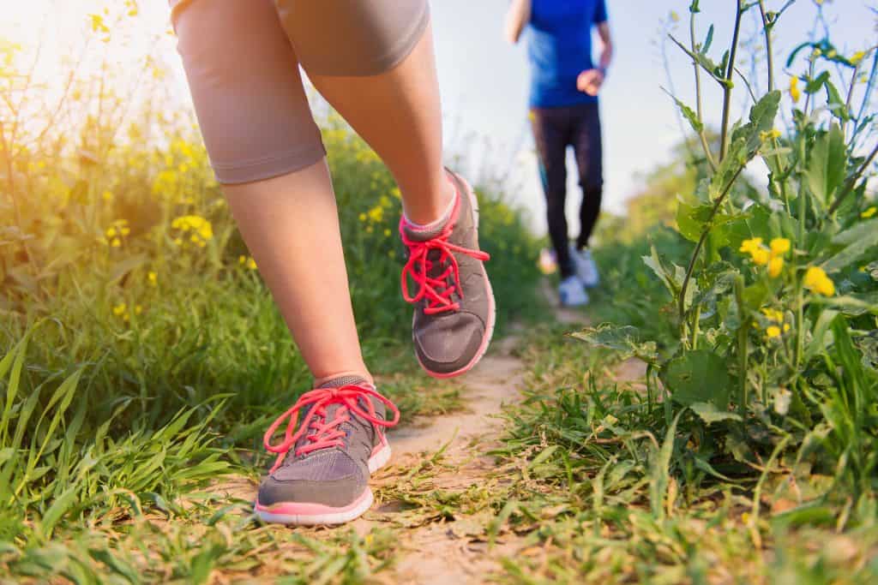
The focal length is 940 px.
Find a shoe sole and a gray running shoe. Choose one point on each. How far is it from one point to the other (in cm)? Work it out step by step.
Shoe sole: at (490, 301), depth ≈ 107.8 cm
Gray running shoe: at (448, 289), depth ≈ 103.5 cm
Offset across the image ≈ 5.0 cm
Depth offset = 107.8 - 103.5 = 4.3 cm
Total distance = √(offset across the image² + depth offset²) = √(5.0² + 4.3²) = 6.6 cm
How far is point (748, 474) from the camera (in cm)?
77.2
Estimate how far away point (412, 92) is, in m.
0.85
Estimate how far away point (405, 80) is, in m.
0.84
